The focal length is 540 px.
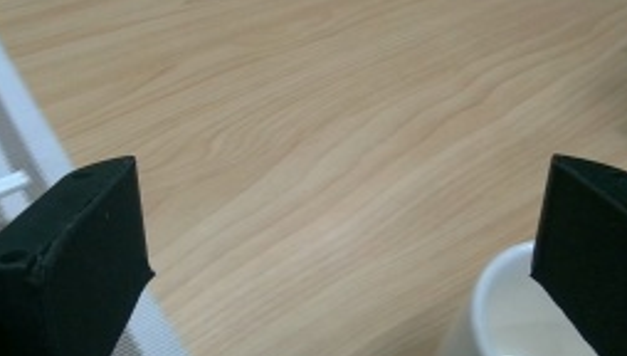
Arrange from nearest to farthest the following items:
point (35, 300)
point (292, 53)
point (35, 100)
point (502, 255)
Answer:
point (35, 300), point (502, 255), point (35, 100), point (292, 53)

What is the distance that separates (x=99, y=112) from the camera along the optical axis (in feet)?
0.982

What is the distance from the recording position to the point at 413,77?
0.339m

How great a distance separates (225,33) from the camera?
1.184 ft

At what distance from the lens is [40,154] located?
0.894 feet

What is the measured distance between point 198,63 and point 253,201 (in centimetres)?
11.9

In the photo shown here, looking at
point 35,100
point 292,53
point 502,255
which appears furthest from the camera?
point 292,53

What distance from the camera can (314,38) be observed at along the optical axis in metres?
0.363

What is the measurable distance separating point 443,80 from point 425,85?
0.013 m

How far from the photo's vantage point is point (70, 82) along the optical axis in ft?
1.036

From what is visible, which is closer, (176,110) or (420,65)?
(176,110)

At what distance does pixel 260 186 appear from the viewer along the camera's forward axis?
0.268 m

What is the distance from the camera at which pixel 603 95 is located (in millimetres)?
341

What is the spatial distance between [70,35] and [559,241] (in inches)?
13.29

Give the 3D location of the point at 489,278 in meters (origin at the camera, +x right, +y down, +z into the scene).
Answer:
(0.052, 0.029, 0.156)

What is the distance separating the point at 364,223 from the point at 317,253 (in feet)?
0.096

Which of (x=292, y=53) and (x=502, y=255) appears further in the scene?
(x=292, y=53)

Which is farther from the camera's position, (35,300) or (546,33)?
(546,33)

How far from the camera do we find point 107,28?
357mm

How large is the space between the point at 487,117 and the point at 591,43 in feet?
0.421

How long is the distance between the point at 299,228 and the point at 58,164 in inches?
5.00

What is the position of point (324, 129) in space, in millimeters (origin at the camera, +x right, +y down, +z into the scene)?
(6, -26, 300)

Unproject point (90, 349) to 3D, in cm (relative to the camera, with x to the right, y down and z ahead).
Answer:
(-3.4, 2.6, 8.0)
